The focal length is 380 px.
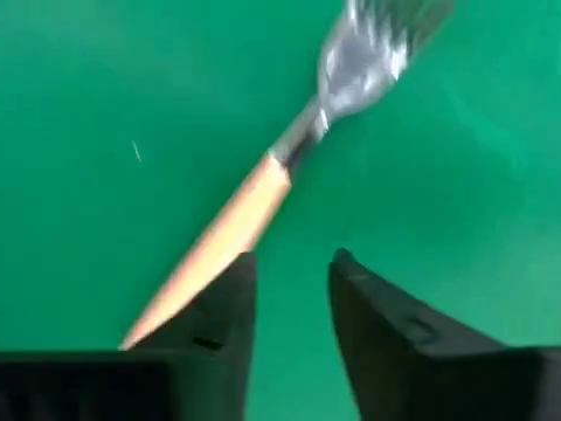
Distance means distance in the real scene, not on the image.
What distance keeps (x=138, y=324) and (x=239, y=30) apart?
0.12 meters

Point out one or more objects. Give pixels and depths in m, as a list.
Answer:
- fork [243,222]: 0.137 m

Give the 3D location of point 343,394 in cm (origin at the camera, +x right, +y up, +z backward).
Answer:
(2.6, -7.6, -15.7)

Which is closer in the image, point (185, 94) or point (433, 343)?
point (433, 343)

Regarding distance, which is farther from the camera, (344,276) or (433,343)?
(344,276)

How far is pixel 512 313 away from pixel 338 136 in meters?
0.09

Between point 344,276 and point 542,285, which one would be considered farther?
point 542,285

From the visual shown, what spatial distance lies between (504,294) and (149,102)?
14.5 centimetres

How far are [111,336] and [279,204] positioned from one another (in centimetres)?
9.9

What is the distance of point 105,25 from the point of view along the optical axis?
5.15 inches

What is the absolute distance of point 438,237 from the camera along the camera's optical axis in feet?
0.44

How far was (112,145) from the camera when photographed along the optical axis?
0.14 m

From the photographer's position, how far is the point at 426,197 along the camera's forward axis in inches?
5.18

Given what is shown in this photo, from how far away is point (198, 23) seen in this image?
4.99 inches

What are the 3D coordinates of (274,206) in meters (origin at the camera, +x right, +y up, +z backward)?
(-0.002, 0.002, -0.137)

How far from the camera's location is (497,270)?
0.442 ft

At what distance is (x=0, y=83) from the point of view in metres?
0.14

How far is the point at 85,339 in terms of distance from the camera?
0.17 meters
